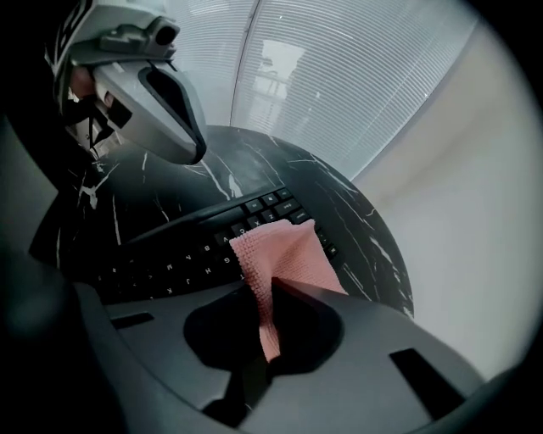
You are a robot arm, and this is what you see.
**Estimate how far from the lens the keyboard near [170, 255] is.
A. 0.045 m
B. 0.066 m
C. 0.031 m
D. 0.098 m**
D.

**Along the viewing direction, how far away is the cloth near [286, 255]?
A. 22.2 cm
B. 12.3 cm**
B.

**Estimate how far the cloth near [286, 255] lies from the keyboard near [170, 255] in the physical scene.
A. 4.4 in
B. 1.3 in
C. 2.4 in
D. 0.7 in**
A.

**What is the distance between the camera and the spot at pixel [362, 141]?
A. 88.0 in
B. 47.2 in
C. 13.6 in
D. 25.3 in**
D.

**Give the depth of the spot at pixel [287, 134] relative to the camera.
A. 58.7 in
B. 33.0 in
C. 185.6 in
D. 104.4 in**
B.

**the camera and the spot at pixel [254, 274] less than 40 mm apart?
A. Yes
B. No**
B.

